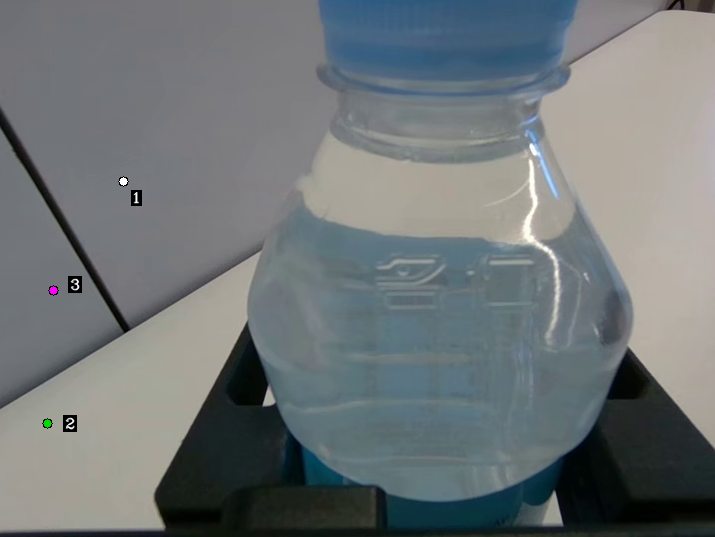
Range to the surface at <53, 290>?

Roughly 243mm

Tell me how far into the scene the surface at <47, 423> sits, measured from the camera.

Roughly 239mm

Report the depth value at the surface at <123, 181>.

Roughly 246mm

